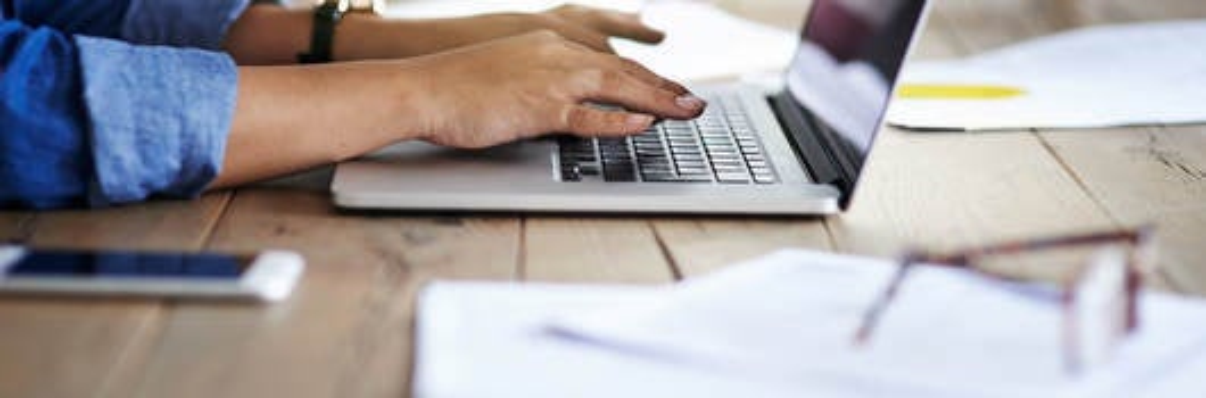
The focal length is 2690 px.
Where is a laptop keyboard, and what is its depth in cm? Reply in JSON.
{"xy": [674, 151], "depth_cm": 168.7}
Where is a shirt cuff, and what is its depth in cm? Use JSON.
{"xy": [155, 119], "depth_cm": 155.2}
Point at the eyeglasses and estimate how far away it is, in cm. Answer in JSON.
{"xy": [1079, 296], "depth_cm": 126.5}
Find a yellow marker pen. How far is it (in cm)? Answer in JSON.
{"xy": [956, 92], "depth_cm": 197.6}
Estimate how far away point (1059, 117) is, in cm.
190.0
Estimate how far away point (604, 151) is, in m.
1.68
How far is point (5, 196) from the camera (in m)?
1.57
